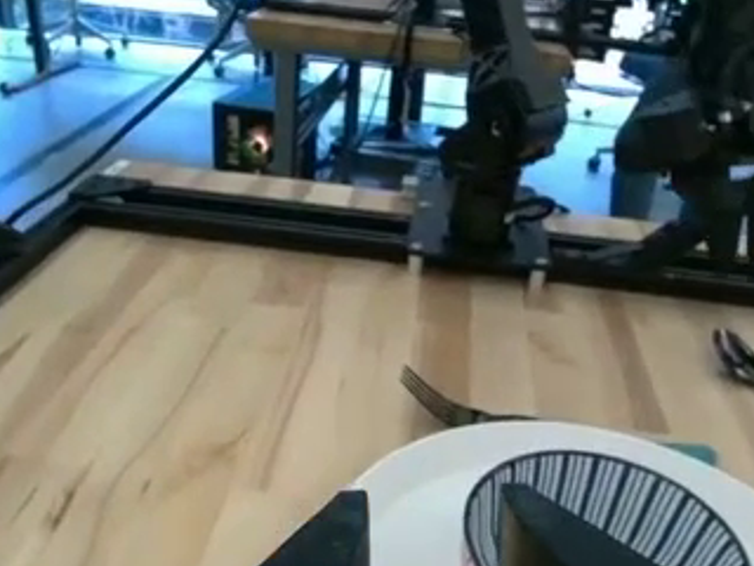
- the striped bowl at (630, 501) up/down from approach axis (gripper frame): 12 cm down
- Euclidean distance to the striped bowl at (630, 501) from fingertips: 28 cm
